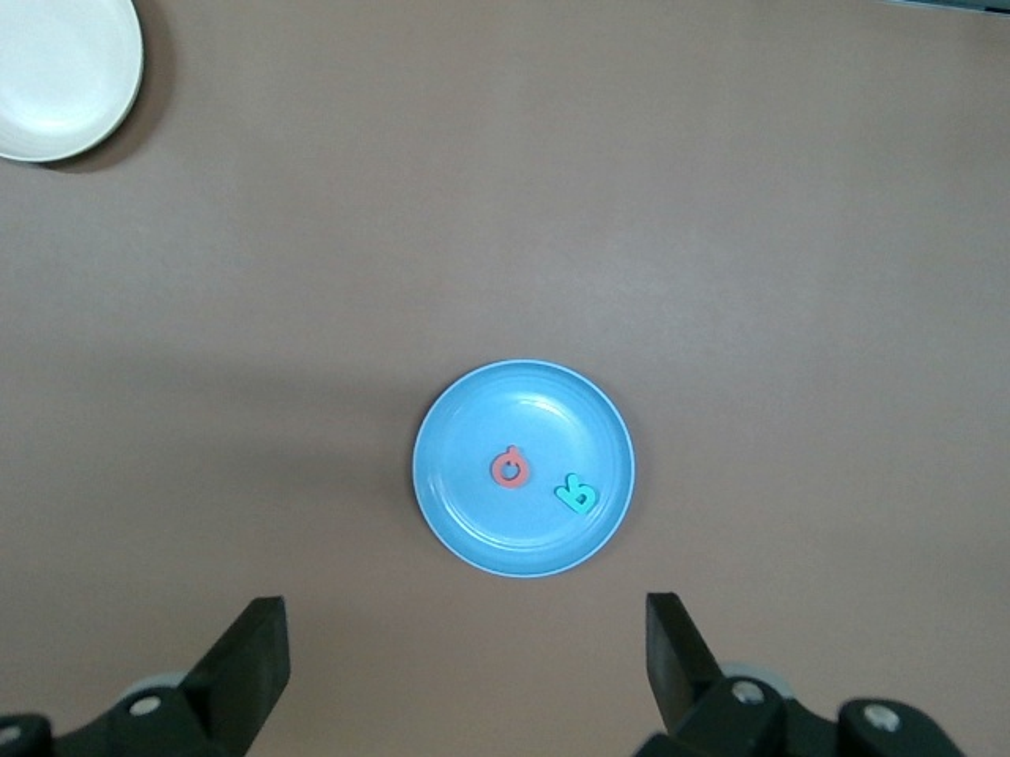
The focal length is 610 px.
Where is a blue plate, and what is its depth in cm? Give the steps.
Position in the image: (524, 456)
Endpoints: (414, 468), (633, 468)
Apparent size = 633 - 414 = 219 px
Real size ~ 19.6 cm
Depth = focal length * real size / apparent size = 610 * 19.6 / 219 = 54.6 cm
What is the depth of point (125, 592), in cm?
58.6
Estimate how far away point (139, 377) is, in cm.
57.0
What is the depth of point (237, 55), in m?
0.547
